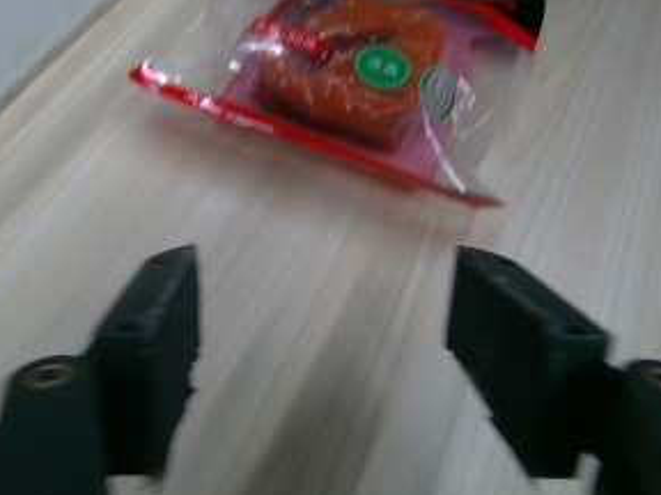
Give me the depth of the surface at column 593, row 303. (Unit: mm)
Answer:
151 millimetres.
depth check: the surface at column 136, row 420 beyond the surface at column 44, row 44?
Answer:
No.
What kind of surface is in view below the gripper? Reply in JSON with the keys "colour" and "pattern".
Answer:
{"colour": "light beige", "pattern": "wood grain"}
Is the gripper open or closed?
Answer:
Open
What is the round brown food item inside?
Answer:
A clear plastic wrapper with red edges
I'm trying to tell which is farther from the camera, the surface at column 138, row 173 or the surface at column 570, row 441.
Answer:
The surface at column 138, row 173.
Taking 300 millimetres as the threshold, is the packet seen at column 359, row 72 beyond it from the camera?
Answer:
No.
